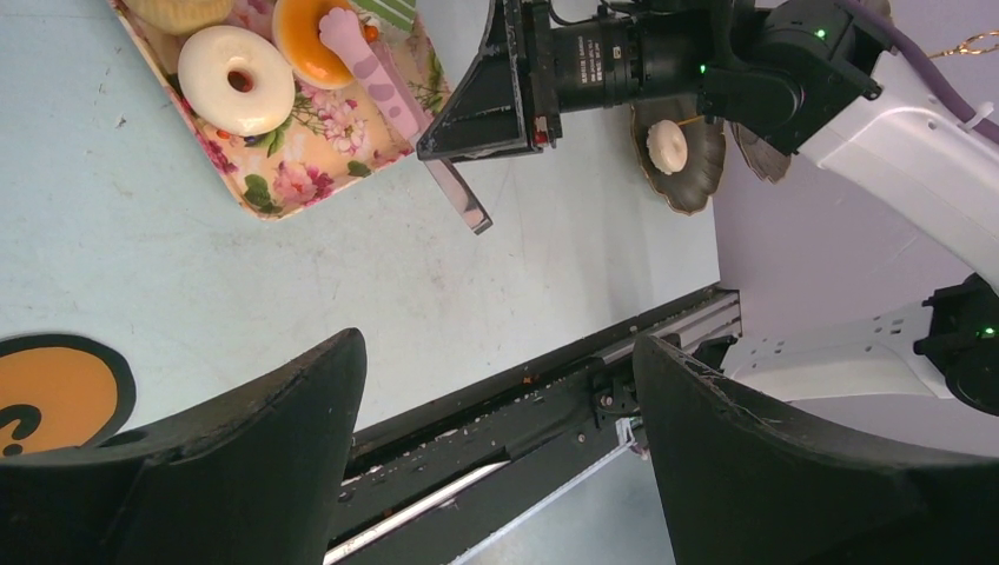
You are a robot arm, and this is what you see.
1. Where would you grab the white donut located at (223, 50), its left or right side, to pull it out toward the nearest side edge of the image?
Left
2. Should the operator aim the camera further right or left to frame the orange sweet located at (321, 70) in the middle?
Left
3. If the robot shifts sideways to the camera's right, does it go toward or away from the orange sweet?
Away from
